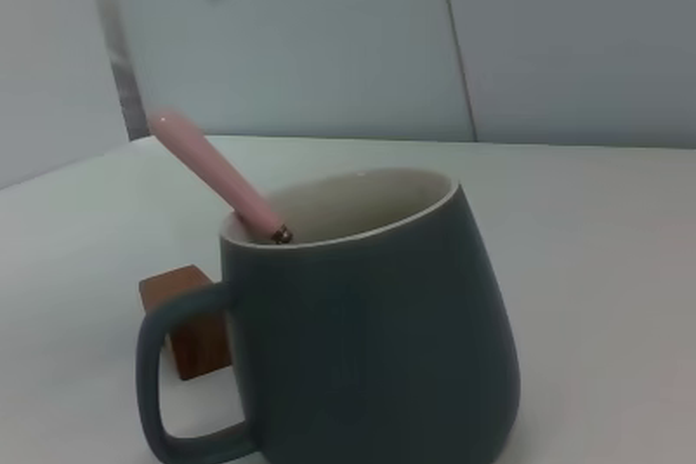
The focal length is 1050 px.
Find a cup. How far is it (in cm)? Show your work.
Pixel: (375, 350)
Edge pixels: (137, 398), (503, 307)
Apparent span = √((503 − 137)² + (398 − 307)²) = 377 px
Actual span ≈ 11.9 cm
Depth = focal length × actual span ÷ apparent span = 1050 × 11.9 ÷ 377 = 33.1 cm
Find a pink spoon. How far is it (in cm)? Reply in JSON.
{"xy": [233, 190], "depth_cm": 35.1}
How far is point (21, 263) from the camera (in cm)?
69.6
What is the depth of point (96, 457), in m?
0.403
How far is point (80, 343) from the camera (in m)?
0.527
